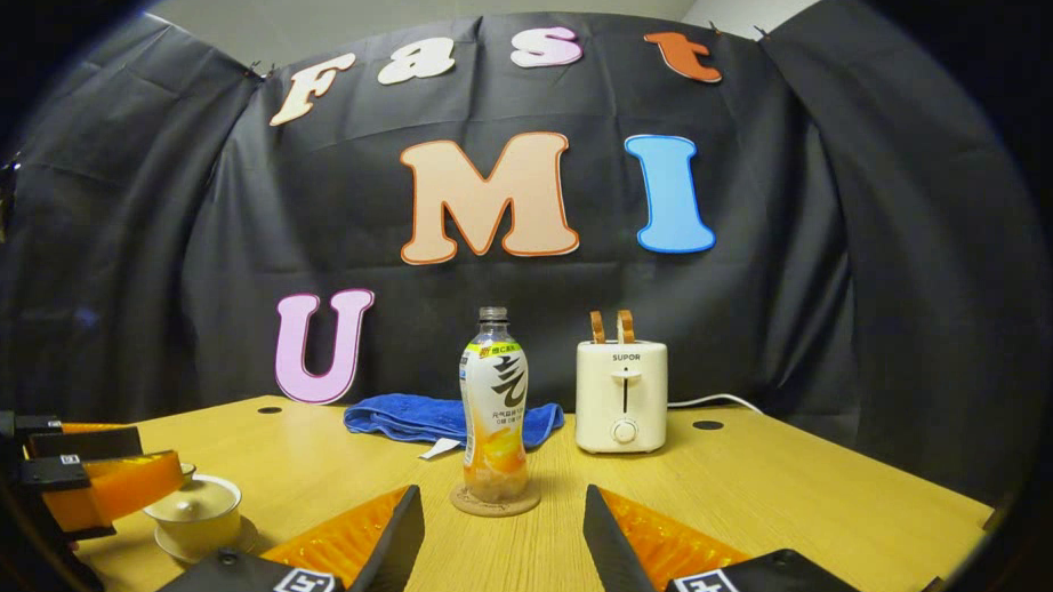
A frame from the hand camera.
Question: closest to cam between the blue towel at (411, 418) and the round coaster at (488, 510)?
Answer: the round coaster

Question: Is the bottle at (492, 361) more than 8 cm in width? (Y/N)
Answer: N

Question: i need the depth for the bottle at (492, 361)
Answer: roughly 32.1 cm

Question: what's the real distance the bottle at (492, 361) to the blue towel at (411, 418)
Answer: roughly 34.0 cm

